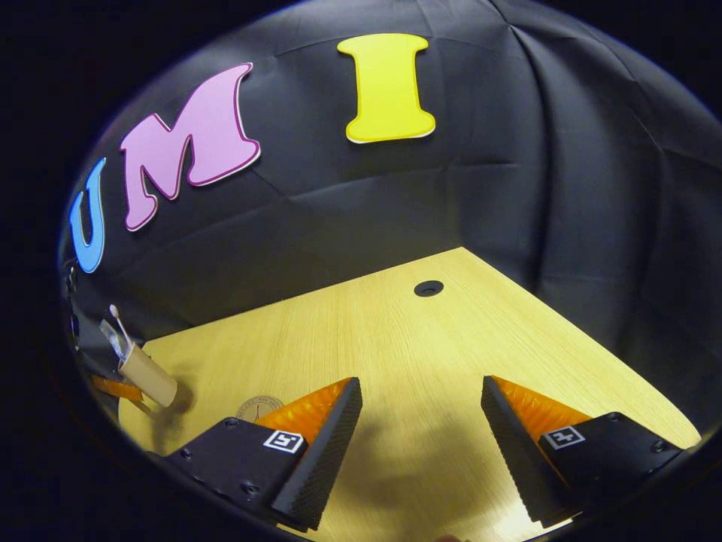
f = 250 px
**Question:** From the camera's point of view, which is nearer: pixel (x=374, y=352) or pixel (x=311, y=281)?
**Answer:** pixel (x=374, y=352)

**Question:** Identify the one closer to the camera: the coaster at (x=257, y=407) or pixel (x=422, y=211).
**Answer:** the coaster at (x=257, y=407)

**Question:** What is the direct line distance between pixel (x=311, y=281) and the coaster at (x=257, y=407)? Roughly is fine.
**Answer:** ~13 in

